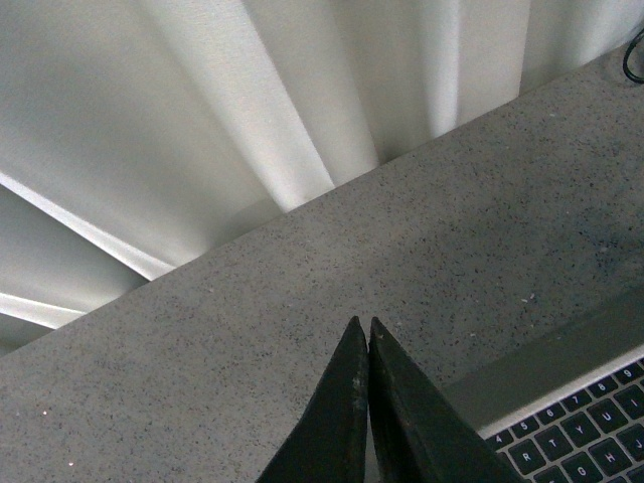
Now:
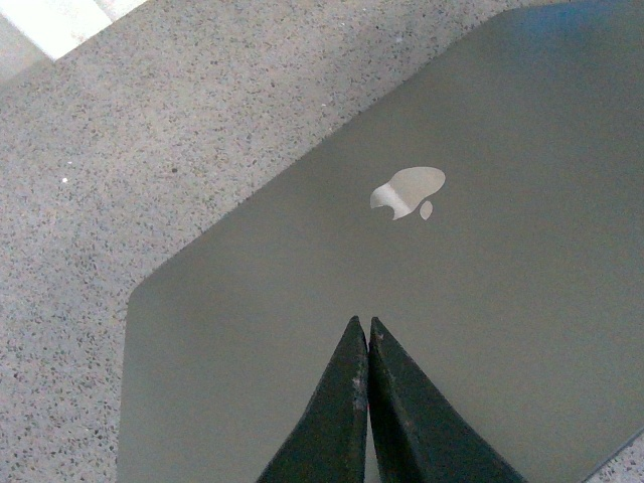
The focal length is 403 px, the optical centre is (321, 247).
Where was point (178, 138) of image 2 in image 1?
[387, 303]
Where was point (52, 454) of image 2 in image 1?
out of view
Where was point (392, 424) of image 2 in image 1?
on the gripper
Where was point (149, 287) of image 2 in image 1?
hidden
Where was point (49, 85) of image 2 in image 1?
[280, 232]
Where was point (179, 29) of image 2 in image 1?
[392, 203]
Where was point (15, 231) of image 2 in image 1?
[244, 356]
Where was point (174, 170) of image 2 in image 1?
hidden
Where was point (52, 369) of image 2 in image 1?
out of view
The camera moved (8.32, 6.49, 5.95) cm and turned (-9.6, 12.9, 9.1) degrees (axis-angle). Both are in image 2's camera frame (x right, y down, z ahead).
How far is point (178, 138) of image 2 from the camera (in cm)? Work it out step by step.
In image 1: (387, 303)
Lens distortion: small
Without the rotation = (387, 303) rotated by (9.6, -12.9, -9.1) degrees = (298, 231)
Parallax in x = 298 - 178 = 120 px
Pixels from centre = 298 - 321 = -23 px
Depth = (focal length * move right - pixels from centre * move ahead) / parallax = (403 * 8.32 - (-23) * 5.95) / 120 = (3352.96 - (-136.85)) / 120 = 3489.81 / 120 = 29.1 cm
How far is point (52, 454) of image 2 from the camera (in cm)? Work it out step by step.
In image 1: out of view, so can't triangulate
Depth by eye: about 23.0 cm
